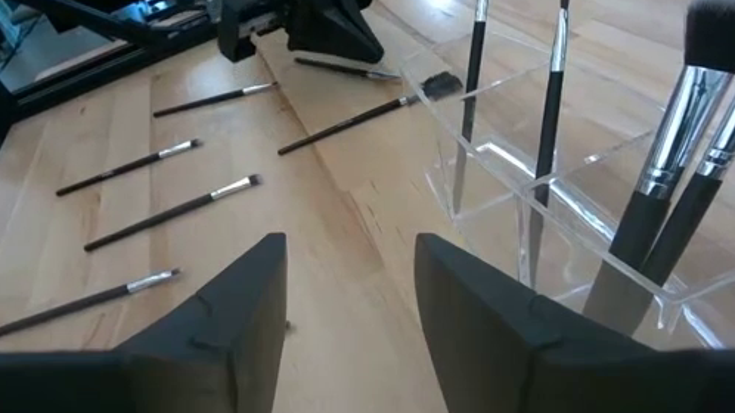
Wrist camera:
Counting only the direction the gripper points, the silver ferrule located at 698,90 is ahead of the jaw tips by 6.5 cm.
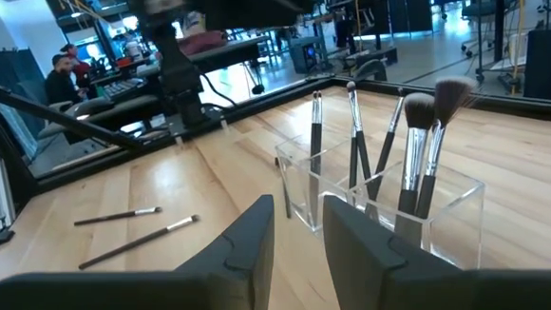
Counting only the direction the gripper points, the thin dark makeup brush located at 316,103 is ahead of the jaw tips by 24.0 cm.
